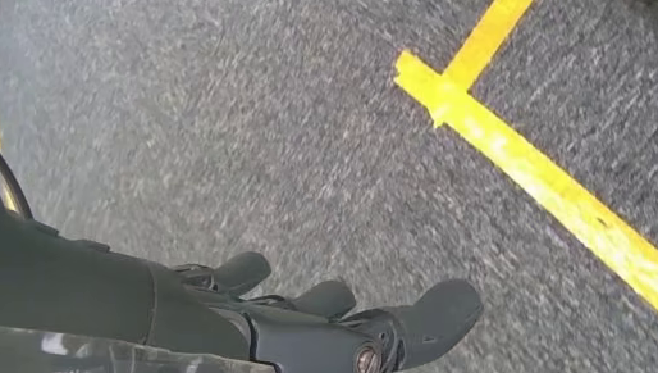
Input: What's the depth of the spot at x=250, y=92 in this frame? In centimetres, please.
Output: ~96.7 centimetres
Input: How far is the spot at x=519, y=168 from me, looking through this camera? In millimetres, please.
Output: ~622 millimetres
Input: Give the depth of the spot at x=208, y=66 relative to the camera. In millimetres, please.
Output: ~1070 millimetres
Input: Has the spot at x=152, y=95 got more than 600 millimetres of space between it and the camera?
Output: Yes
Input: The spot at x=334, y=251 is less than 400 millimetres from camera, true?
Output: No
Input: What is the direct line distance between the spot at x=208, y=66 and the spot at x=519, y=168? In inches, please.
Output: ~26.4 inches
